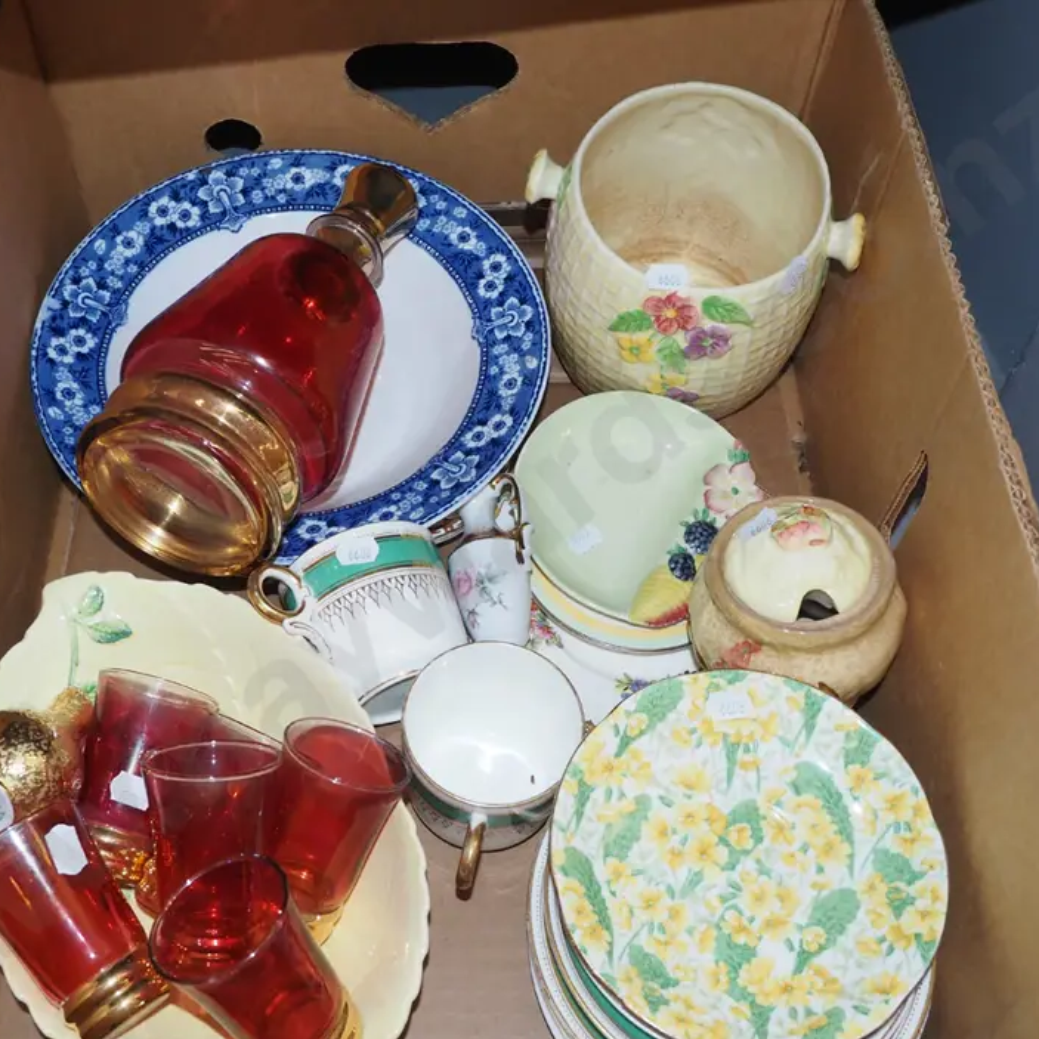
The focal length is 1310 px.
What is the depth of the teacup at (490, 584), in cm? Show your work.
Edges: (490, 534), (490, 642)
Real size ≈ 5.0 cm
Size in the image = 642 - 534 = 108 px
Distance from the camera = focal length · real size / size in the image = 1310 · 5.0 / 108 = 60.6 cm
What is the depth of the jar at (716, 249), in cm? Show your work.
Edges: (545, 249), (864, 249)
Real size ≈ 16.1 cm
Size in the image = 864 - 545 = 319 px
Distance from the camera = focal length · real size / size in the image = 1310 · 16.1 / 319 = 66.1 cm
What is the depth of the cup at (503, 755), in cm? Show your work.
Edges: (468, 644), (468, 898)
Real size ≈ 11.3 cm
Size in the image = 898 - 644 = 254 px
Distance from the camera = focal length · real size / size in the image = 1310 · 11.3 / 254 = 58.3 cm
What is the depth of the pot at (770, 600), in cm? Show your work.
Edges: (688, 605), (908, 605)
Real size ≈ 10.3 cm
Size in the image = 908 - 688 = 220 px
Distance from the camera = focal length · real size / size in the image = 1310 · 10.3 / 220 = 61.3 cm
